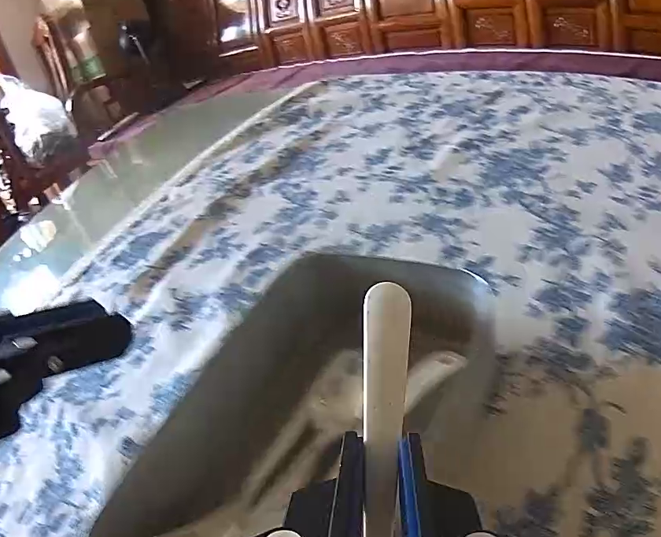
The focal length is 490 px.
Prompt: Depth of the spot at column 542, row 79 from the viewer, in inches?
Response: 22.3 in

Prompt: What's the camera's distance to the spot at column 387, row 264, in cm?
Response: 25.5 cm

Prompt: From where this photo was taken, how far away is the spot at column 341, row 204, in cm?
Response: 42.6 cm

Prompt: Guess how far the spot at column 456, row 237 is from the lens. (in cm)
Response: 34.3 cm

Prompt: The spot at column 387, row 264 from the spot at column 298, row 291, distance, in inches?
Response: 2.2 in

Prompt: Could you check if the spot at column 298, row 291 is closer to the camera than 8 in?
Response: no

